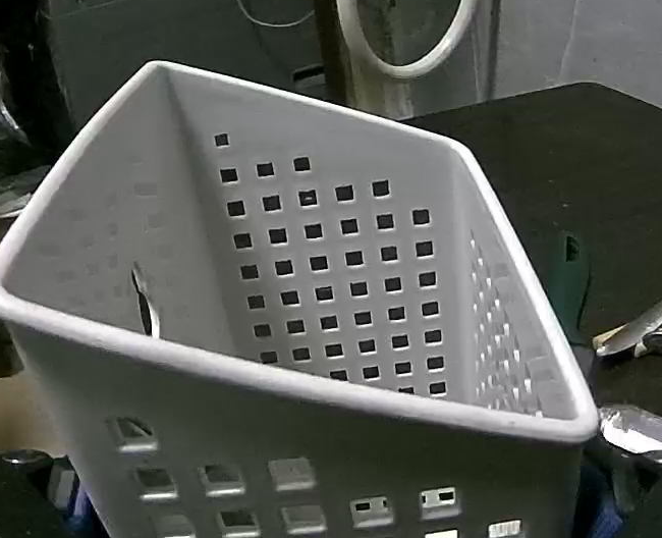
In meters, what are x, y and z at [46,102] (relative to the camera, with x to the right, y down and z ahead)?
(-0.659, -0.380, 1.642)

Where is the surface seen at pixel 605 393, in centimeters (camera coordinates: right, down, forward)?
(11.7, 5.4, 30.8)

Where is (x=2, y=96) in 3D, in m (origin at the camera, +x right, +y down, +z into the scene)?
(-0.776, -0.400, 1.643)

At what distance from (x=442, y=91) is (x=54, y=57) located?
629 mm

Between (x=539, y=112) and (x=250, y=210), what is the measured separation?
49.5 cm

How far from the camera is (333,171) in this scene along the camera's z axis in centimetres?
17.3

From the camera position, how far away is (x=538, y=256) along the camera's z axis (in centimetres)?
41.5

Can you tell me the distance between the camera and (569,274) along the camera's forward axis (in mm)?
378

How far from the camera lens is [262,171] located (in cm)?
17.1

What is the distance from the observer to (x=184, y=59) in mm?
1150

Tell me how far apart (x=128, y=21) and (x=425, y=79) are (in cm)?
49.9

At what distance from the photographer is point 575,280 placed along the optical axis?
375mm

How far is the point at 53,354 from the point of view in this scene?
0.293ft

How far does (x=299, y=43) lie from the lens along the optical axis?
1181 millimetres

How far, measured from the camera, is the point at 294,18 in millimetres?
1163
